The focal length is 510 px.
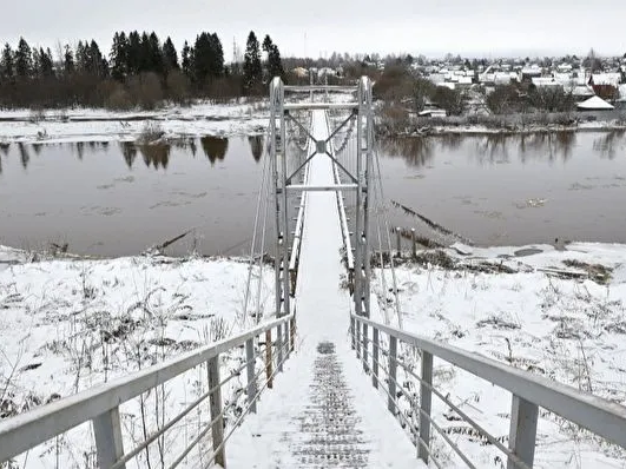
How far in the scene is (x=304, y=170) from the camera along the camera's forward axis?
19890 mm

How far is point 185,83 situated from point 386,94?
2173cm

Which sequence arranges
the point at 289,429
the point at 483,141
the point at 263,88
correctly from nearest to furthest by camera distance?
1. the point at 289,429
2. the point at 483,141
3. the point at 263,88

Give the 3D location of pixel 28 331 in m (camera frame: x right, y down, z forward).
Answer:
(-4.31, 1.48, 7.81)

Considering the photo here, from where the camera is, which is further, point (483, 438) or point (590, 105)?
point (590, 105)

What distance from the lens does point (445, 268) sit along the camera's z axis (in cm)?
1225

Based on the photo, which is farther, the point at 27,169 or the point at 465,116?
the point at 465,116

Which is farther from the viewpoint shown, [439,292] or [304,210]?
[304,210]

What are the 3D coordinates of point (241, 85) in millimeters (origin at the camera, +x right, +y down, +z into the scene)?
(-8144, -16922, 57730)

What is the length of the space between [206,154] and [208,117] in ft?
53.2

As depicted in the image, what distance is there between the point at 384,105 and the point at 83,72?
37199 millimetres

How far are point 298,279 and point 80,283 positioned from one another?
439 cm

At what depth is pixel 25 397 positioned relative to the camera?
503 centimetres

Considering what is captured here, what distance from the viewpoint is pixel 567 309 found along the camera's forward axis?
347 inches

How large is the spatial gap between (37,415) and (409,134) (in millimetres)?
36700

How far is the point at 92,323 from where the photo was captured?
812 centimetres

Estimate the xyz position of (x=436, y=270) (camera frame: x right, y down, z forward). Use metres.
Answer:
(2.87, 0.83, 11.66)

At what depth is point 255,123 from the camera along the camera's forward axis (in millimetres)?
41573

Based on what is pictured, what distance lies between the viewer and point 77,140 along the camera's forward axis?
36.4 m

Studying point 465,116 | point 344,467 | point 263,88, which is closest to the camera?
point 344,467

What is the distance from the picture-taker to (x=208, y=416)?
4.26m

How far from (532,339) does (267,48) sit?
62294 mm

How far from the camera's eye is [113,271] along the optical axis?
36.6 feet
